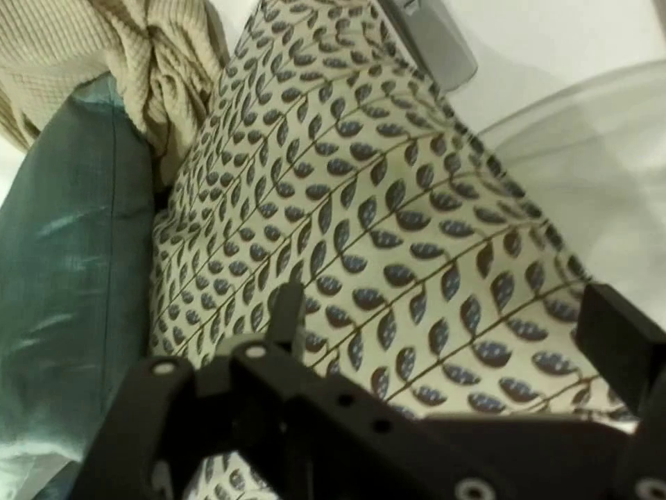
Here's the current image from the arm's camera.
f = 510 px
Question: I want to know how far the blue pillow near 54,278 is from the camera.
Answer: 16.4 in

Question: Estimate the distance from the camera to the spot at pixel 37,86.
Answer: 19.1 in

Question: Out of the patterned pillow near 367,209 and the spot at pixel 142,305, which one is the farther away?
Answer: the spot at pixel 142,305

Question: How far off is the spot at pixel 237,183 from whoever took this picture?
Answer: 15.7 in

